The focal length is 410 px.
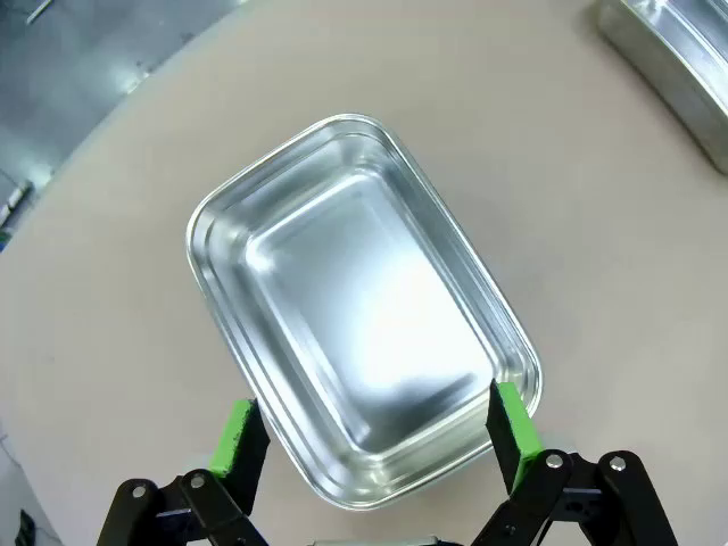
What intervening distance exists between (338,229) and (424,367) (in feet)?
0.329

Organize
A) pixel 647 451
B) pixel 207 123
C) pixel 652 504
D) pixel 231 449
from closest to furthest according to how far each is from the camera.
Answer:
pixel 652 504 → pixel 231 449 → pixel 647 451 → pixel 207 123

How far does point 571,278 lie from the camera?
235mm

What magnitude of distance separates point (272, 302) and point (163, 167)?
14.1 cm

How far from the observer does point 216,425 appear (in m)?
0.254

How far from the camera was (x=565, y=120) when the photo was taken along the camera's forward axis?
9.71 inches

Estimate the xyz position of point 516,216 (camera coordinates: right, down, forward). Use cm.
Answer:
(9.5, -3.9, 24.4)

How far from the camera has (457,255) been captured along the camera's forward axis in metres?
0.215

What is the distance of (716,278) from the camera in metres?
0.218

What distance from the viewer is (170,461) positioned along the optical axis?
0.256 meters

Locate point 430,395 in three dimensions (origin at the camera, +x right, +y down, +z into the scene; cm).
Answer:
(3.9, 6.9, 23.7)

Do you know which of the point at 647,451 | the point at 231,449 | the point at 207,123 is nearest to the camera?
the point at 231,449

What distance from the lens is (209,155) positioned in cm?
27.9

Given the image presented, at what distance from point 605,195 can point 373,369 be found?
18.8 centimetres

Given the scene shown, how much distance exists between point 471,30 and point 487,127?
0.087 metres

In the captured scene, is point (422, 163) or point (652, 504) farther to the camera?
point (422, 163)

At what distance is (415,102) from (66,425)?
379 mm

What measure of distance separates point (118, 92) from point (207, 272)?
174.2 centimetres

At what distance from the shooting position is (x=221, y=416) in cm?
25.5

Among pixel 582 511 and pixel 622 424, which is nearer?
pixel 582 511

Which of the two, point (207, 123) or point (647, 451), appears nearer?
point (647, 451)

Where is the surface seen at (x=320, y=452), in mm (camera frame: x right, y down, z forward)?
(-25, 98, 220)

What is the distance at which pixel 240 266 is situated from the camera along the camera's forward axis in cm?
26.0
